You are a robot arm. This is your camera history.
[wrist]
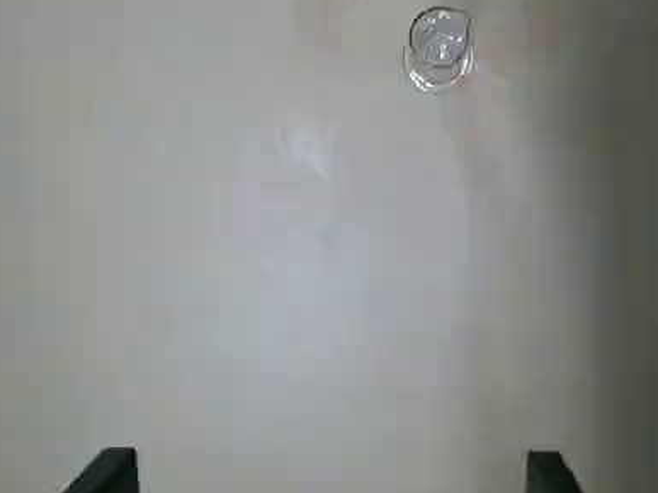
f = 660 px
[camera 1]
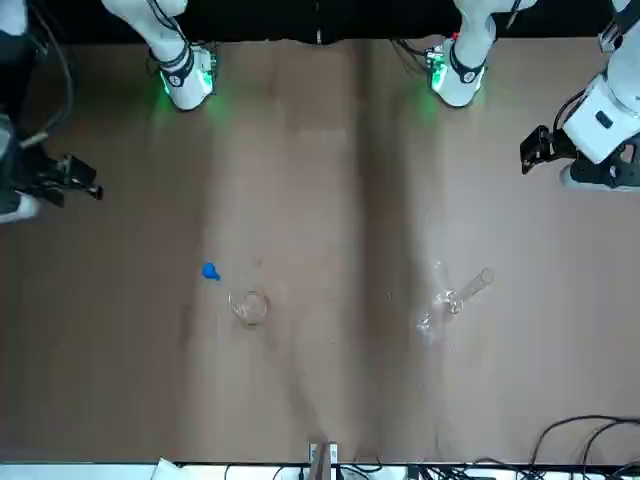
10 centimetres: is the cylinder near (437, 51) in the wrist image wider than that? No.
